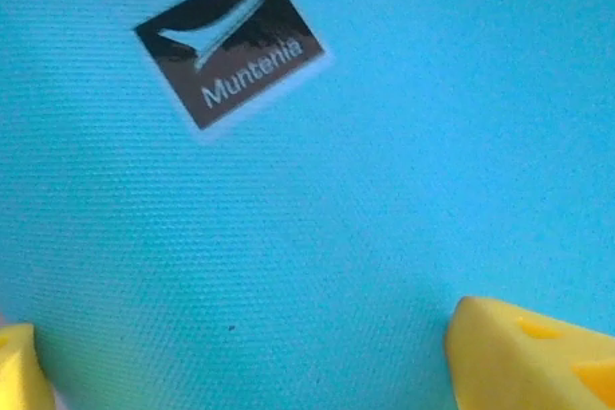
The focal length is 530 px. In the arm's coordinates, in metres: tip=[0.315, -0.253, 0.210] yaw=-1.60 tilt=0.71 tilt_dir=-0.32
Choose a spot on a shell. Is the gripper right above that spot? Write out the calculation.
Shell: pixel (378, 170)
Going straight down, the gripper lands at: (257, 341)
Error right in the image ≈ 0.023 m
Error up in the image ≈ 0.032 m
Image right, in the arm's axes = (cos(yaw), sin(yaw)) = (cos(-1.60), sin(-1.60)) = (-0.029, -1.000)
Image up, in the arm's axes = (-sin(yaw), cos(yaw)) = (1.000, -0.029)
Move = error right × image right + error up × image up = 0.023 × (-0.029, -1.000) + 0.032 × (1.000, -0.029) = (0.031, -0.024) m
Target = tip + move = (0.315, -0.253) + (0.031, -0.024) = (0.346, -0.277) m
Distance to move = √(0.031² + (-0.024)²) = 0.039 m
Lined up (within 0.02 m)? 0.039 ≥ 0.02, so no
